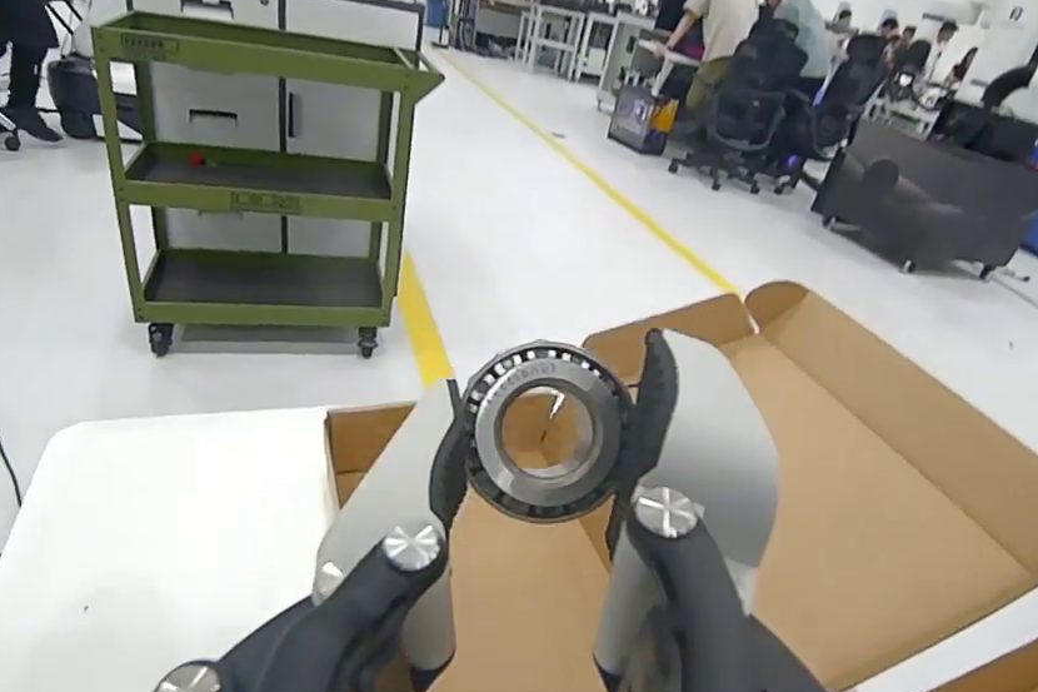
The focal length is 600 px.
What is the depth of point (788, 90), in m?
3.365
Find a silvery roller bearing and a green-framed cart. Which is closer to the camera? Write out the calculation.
Silvery roller bearing: at (579, 483), depth: about 12.4 cm
Green-framed cart: at (190, 285), depth: about 153.6 cm
Compare the depths: 12.4 < 153.6
Answer: silvery roller bearing
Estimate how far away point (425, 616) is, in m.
0.088
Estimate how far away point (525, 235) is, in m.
2.459
